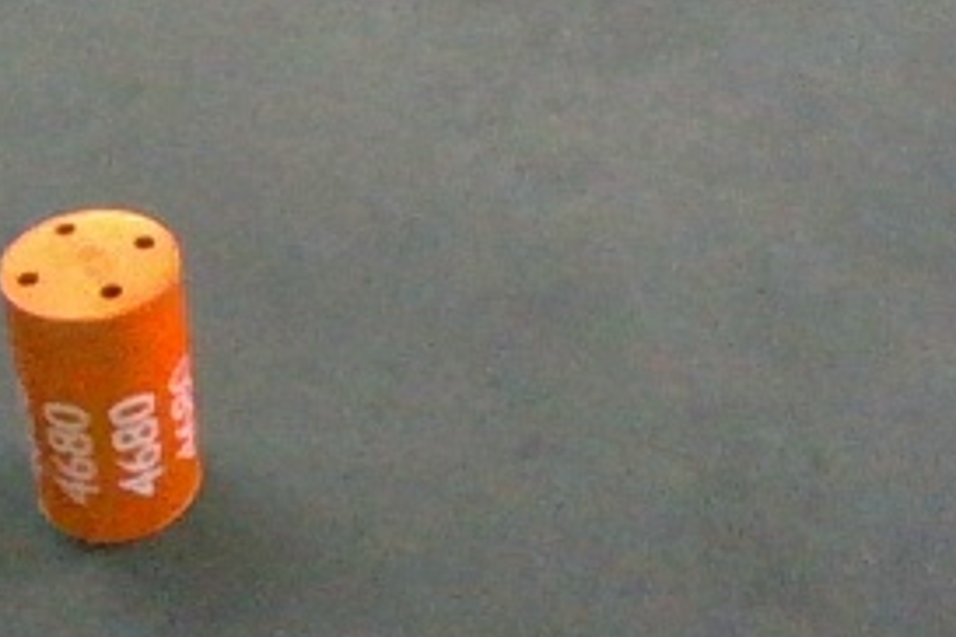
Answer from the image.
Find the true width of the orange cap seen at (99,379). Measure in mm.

Around 43 millimeters.

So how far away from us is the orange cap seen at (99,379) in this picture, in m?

Around 0.345 meters.

